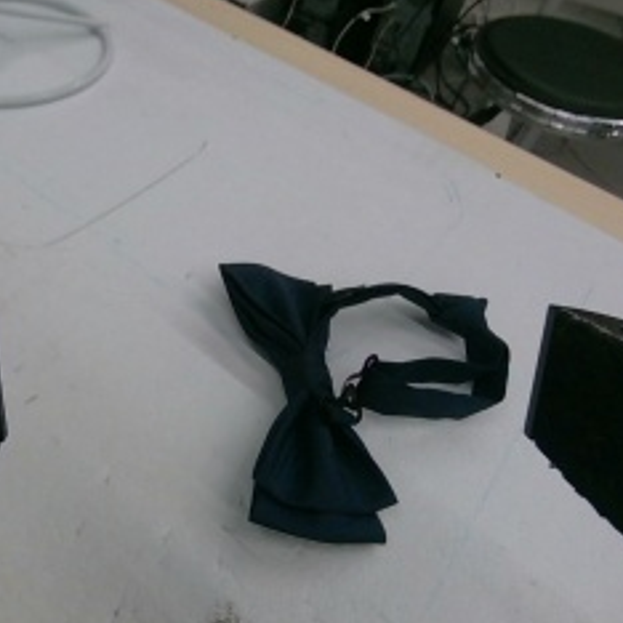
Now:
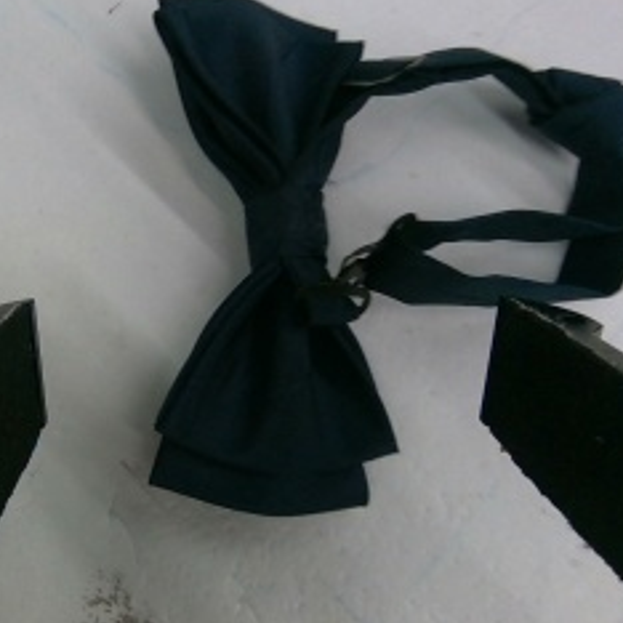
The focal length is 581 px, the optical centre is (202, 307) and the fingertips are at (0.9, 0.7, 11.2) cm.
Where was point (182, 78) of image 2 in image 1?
[237, 303]
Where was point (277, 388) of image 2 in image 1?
[317, 459]
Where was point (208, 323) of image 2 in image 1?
[270, 430]
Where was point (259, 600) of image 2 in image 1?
[327, 618]
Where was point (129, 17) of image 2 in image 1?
[198, 279]
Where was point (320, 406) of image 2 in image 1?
[344, 473]
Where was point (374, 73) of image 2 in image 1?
[340, 294]
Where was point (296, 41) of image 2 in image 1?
[295, 285]
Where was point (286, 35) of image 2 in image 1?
[290, 283]
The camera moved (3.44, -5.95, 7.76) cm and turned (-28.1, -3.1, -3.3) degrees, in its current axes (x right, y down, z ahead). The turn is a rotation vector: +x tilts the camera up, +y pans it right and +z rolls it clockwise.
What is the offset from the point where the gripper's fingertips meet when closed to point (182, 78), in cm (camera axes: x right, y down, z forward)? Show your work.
Match in image 1: (237, 303)
Lens distortion: small
Corrected for the turn = (237, 303) rotated by (28.1, 3.1, 3.3) degrees = (286, -6)
Disparity in x = 286 − 182 = 104 px
Pixels from centre = 286 − 202 = 84 px
Depth = (focal length × move right − pixels from centre × move ahead) ÷ disparity = (581 × 3.44 − 84 × 7.76) ÷ 104 = (1998.64 − 651.84) ÷ 104 = 1346.8 ÷ 104 = 12.9 cm
Right of the camera = (x − centre x) × depth ÷ focal length = (182 − 202) × 12.9 ÷ 581 = -0.4 cm
Down from the camera = (y − centre y) × depth ÷ focal length = (78 − 307) × 12.9 ÷ 581 = -5.1 cm
From the fingertips = (right, down, depth) − fingertips = (-0.4, -5.1, 12.9) − (0.9, 0.7, 11.2) = (-1.3, -5.8, 1.7) cm
Between the fingers? no
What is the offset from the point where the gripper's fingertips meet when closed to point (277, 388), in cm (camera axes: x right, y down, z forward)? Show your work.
Match in image 1: (317, 459)
Lens distortion: small
Corrected for the turn = (317, 459) rotated by (28.1, 3.1, 3.3) degrees = (349, 176)
Disparity in y = 176 − 388 = -212 px
Pixels from centre = 176 − 307 = -131 px
Depth = (focal length × move down − pixels from centre × move ahead) ÷ disparity = (581 × (-5.95) − (-131) × 7.76) ÷ (-212) = (-3456.95 − (-1016.56)) ÷ (-212) = -2440.39 ÷ (-212) = 11.5 cm
Right of the camera = (x − centre x) × depth ÷ focal length = (277 − 202) × 11.5 ÷ 581 = 1.5 cm
Down from the camera = (y − centre y) × depth ÷ focal length = (388 − 307) × 11.5 ÷ 581 = 1.6 cm
From the fingertips = (right, down, depth) − fingertips = (1.5, 1.6, 11.5) − (0.9, 0.7, 11.2) = (0.6, 0.9, 0.3) cm
Between the fingers? yes
